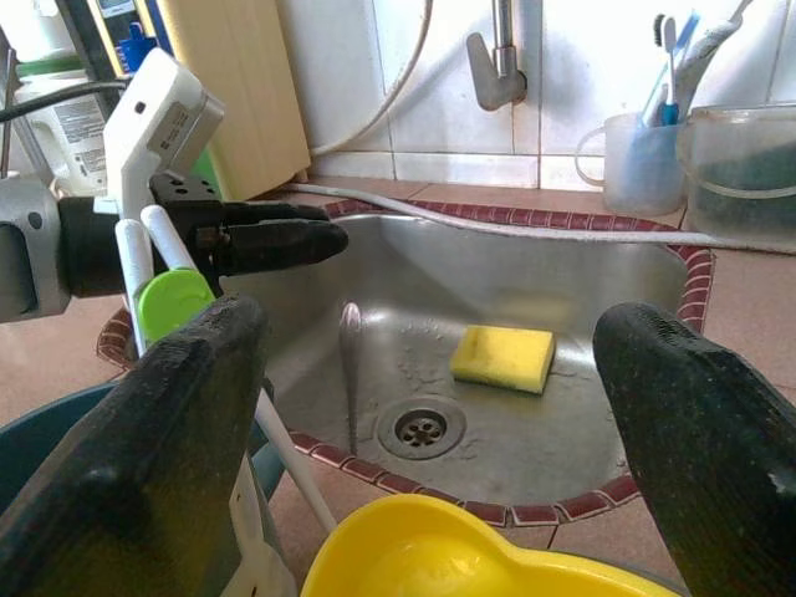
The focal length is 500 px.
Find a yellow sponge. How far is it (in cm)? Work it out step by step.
Position in the image: (506, 357)
Opposite edges: (458, 348), (550, 363)
Span in the image = √((550 - 458)² + (363 - 348)²) = 93 px
Real span ≈ 9.6 cm
Depth = focal length · real span / span in the image = 500 · 9.6 / 93 = 51.6 cm
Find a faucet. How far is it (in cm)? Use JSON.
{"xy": [501, 83], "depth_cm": 46.2}
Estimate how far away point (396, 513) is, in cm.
12.4
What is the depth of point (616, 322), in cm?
9.2
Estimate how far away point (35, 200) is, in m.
0.199
